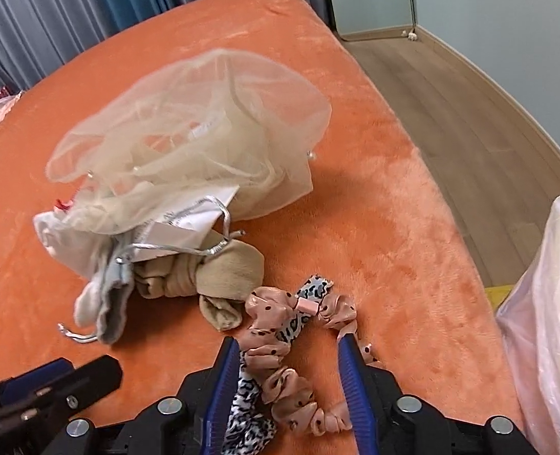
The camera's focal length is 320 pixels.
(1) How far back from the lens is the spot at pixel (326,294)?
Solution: 16.5 cm
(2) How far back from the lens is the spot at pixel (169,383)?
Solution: 16.0 cm
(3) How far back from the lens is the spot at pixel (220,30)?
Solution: 56.9 cm
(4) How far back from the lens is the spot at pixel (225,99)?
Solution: 15.3 cm
